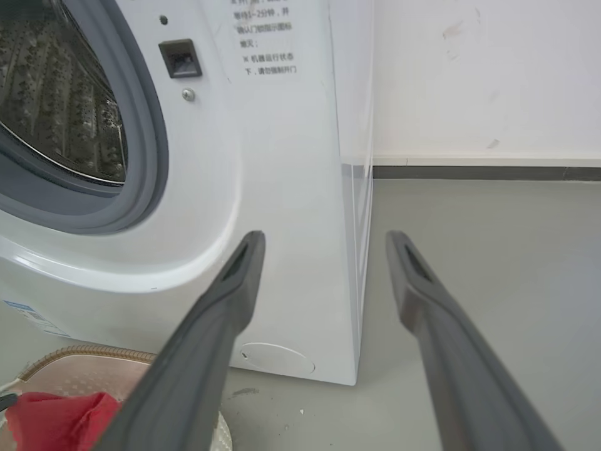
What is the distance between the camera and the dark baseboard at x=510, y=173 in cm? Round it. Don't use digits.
seventy-eight centimetres
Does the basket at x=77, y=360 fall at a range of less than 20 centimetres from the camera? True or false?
false
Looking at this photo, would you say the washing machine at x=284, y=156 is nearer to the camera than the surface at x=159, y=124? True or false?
true
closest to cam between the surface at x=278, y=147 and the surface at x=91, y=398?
the surface at x=278, y=147
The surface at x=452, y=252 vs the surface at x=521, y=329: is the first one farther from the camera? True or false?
true
